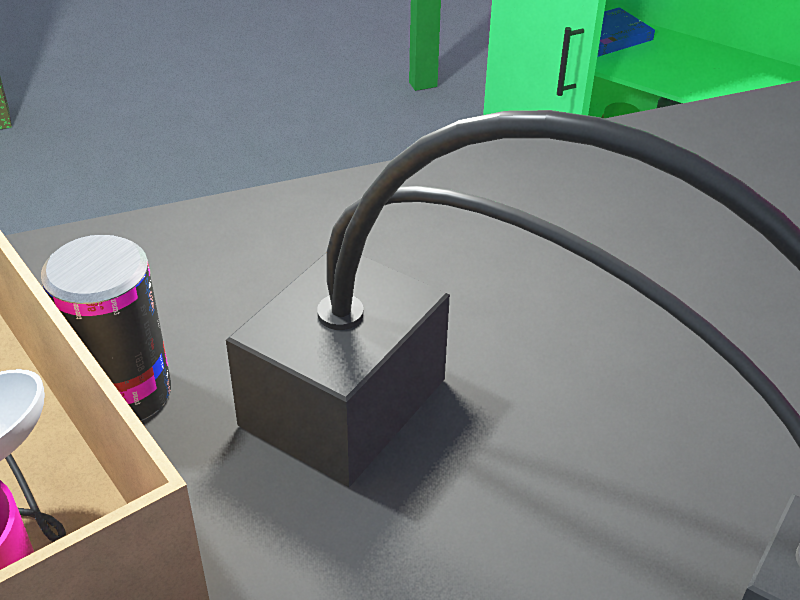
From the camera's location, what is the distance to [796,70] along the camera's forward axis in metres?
1.947

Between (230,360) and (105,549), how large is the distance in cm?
17.9

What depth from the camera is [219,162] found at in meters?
2.558

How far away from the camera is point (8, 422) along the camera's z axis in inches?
23.83

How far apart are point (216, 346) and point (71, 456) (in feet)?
0.447

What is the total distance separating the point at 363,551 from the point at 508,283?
277 mm

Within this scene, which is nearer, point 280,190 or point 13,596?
point 13,596

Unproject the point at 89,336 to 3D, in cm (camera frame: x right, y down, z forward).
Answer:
(-19.6, 2.3, 65.5)

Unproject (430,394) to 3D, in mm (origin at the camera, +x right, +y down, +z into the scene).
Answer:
(22, 67, 739)

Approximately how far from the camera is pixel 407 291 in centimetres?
69.6

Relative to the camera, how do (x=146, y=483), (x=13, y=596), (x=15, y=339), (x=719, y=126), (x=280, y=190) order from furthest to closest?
1. (x=719, y=126)
2. (x=280, y=190)
3. (x=15, y=339)
4. (x=146, y=483)
5. (x=13, y=596)

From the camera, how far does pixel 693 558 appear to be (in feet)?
2.112

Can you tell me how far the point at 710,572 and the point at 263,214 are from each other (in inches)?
18.52

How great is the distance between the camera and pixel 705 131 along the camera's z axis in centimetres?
100.5

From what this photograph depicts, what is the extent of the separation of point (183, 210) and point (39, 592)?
45.0 centimetres

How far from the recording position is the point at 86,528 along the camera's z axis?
51.1 cm

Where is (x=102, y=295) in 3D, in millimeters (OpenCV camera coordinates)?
(-183, -3, 638)

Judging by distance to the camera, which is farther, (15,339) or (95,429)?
(15,339)

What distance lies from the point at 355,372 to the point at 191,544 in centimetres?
14.4

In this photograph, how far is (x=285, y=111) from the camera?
2.737 m

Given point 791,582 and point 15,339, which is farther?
point 15,339

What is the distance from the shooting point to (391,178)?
1.785 ft

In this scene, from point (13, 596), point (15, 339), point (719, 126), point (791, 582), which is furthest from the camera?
point (719, 126)
